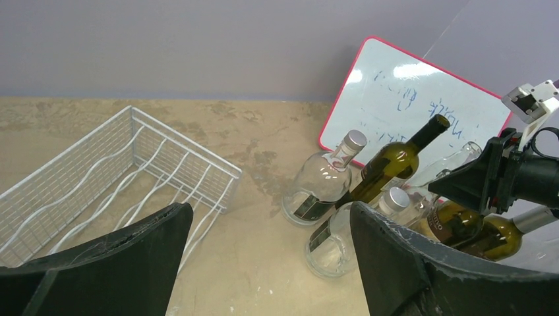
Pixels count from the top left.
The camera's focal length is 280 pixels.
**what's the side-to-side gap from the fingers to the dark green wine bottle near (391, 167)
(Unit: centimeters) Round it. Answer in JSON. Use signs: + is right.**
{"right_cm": 20}

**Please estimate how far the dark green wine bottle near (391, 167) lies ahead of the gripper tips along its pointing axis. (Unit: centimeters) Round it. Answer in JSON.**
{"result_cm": 25}

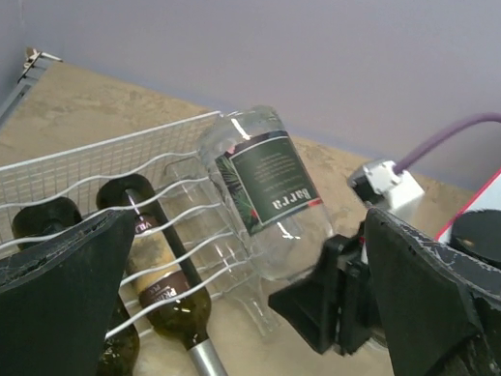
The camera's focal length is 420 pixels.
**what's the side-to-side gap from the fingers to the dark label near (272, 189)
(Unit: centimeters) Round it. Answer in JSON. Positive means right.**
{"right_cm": 1}

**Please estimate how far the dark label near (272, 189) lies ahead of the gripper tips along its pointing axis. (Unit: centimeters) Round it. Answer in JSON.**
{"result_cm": 15}

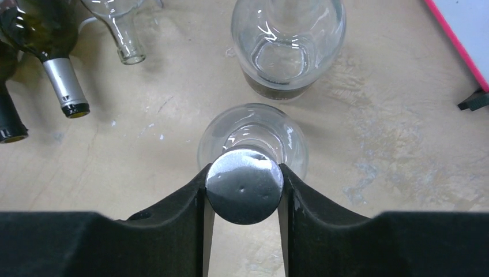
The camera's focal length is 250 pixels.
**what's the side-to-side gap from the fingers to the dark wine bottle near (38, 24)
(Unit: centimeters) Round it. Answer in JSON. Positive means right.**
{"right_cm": -24}

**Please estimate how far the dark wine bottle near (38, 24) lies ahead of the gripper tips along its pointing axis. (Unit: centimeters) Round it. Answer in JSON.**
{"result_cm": 20}

